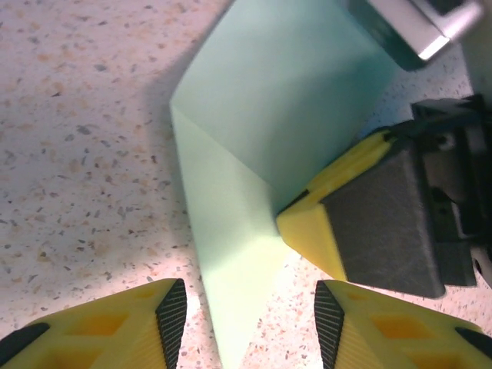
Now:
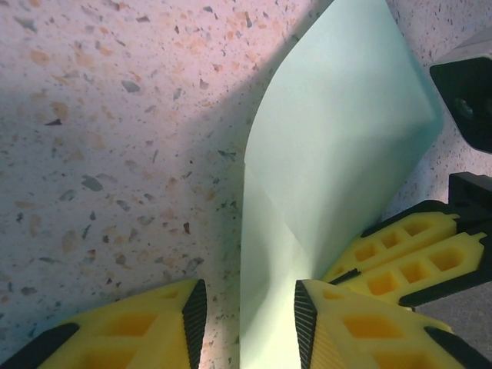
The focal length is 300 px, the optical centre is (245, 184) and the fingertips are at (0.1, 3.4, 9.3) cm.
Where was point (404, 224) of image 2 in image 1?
[352, 150]
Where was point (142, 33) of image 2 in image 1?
[103, 32]
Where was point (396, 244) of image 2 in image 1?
[340, 164]
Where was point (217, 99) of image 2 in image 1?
[165, 68]
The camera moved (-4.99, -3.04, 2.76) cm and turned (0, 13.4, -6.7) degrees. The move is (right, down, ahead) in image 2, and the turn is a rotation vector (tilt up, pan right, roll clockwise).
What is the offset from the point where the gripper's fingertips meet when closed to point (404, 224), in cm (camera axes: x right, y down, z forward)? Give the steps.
Match in image 1: (352, 150)
Lens distortion: small
Corrected for the turn = (352, 150) rotated by (0, -13.4, 6.7) degrees = (281, 160)
Parallax in x = 281 − 404 = -123 px
Pixels from centre = 281 − 245 = 36 px
Depth = (focal length × move right − pixels from centre × move ahead) ÷ parallax = (300 × (-4.99) − 36 × 2.76) ÷ (-123) = (-1497 − 99.36) ÷ (-123) = -1596.36 ÷ (-123) = 13.0 cm
Right of the camera = (x − centre x) × depth ÷ focal length = (404 − 245) × 13.0 ÷ 300 = 6.9 cm
Down from the camera = (y − centre y) × depth ÷ focal length = (224 − 184) × 13.0 ÷ 300 = 1.7 cm
From the fingertips = (right, down, depth) − fingertips = (6.9, 1.7, 13.0) − (0.1, 3.4, 9.3) = (6.8, -1.7, 3.7) cm
Is that point where the fingertips would close? no
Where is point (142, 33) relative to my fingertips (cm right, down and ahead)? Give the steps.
Match in image 1: (103, 32)
Lens distortion: small
Corrected for the turn = (103, 32) rotated by (0, -13.4, 6.7) degrees = (28, -13)
Parallax in x = 28 − 142 = -114 px
Pixels from centre = 28 − 245 = -217 px
Depth = (focal length × move right − pixels from centre × move ahead) ÷ parallax = (300 × (-4.99) − (-217) × 2.76) ÷ (-114) = (-1497 − (-598.92)) ÷ (-114) = -898.08 ÷ (-114) = 7.9 cm
Right of the camera = (x − centre x) × depth ÷ focal length = (142 − 245) × 7.9 ÷ 300 = -2.7 cm
Down from the camera = (y − centre y) × depth ÷ focal length = (33 − 184) × 7.9 ÷ 300 = -4.0 cm
From the fingertips = (right, down, depth) − fingertips = (-2.7, -4.0, 7.9) − (0.1, 3.4, 9.3) = (-2.8, -7.4, -1.4) cm
Is that point where the fingertips would close? no
